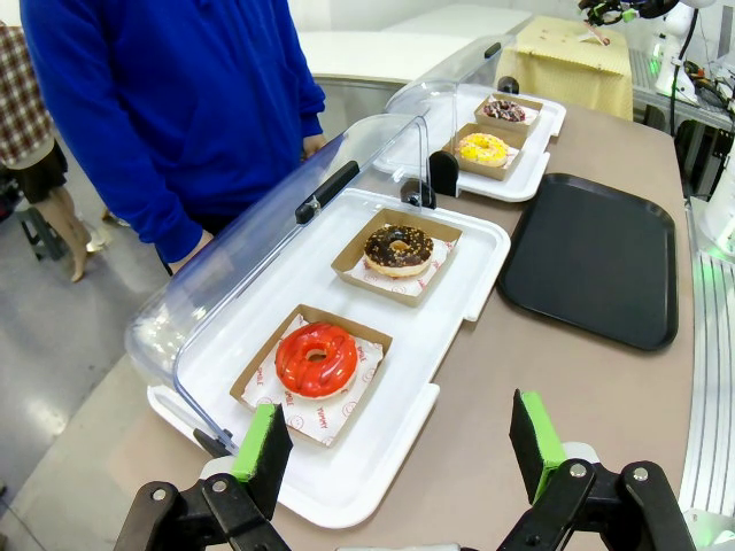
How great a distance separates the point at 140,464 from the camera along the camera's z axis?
40.6 cm

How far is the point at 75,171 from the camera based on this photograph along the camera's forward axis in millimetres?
3234

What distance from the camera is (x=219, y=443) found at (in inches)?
14.51

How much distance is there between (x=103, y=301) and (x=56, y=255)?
847 mm

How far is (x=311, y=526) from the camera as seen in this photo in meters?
0.35

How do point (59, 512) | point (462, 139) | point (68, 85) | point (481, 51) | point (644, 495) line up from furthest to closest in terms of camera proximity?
point (59, 512) → point (462, 139) → point (481, 51) → point (68, 85) → point (644, 495)

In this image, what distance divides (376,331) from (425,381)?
80mm

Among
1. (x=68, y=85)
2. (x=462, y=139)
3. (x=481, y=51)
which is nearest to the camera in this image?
(x=68, y=85)

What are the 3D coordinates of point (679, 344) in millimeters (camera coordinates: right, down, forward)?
(412, 84, 437)

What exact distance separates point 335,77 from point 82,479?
180.7cm

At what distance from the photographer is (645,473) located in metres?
0.08

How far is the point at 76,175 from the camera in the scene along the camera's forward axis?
316.9cm

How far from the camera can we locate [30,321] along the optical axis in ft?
6.40

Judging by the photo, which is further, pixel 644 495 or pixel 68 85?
pixel 68 85

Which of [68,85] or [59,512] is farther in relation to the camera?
[59,512]

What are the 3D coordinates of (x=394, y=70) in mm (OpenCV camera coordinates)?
(86, -664, 1195)

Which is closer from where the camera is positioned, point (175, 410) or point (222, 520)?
point (222, 520)

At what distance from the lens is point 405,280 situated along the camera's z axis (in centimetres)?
54.4

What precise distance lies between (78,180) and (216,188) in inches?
136.96

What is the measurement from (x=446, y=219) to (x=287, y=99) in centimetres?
39.7

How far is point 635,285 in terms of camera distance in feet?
1.69

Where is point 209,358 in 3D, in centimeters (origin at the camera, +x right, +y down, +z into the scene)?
(-19.8, 9.7, 49.2)

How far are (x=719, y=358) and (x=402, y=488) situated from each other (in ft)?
1.99
